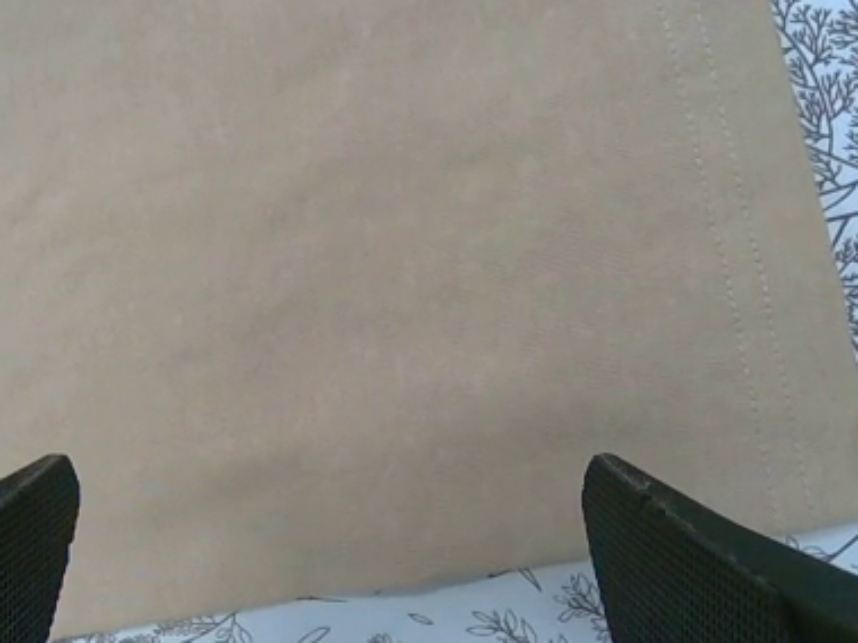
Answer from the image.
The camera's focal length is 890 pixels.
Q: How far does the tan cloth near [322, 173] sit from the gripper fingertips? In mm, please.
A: 92
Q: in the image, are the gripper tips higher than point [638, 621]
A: yes
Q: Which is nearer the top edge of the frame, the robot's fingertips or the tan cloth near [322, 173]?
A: the tan cloth near [322, 173]
